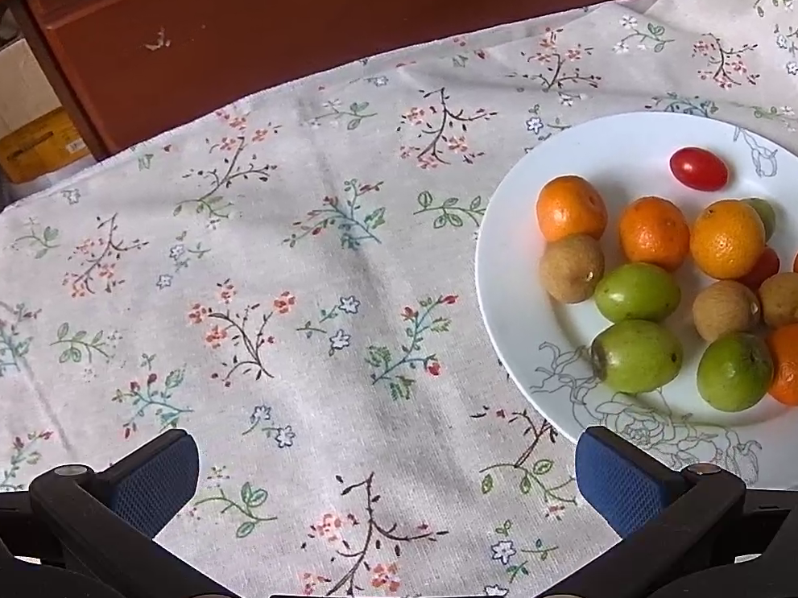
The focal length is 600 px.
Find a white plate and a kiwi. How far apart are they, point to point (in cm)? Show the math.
White plate: at (541, 338), depth ≈ 23.4 cm
Kiwi: at (572, 261), depth ≈ 23.1 cm
Gap across the image ≈ 3.3 cm
Depth gap = 23.4 − 23.1 = 0.3 cm
Straight-line distance = √(gap across the image² + depth gap²) = √(3.3² + 0.3²) = 3.3 cm
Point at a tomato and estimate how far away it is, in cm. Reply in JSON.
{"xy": [693, 167], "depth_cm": 26.4}
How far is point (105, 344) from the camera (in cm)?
27.7
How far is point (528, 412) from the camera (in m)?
0.23
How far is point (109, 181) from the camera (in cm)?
33.9
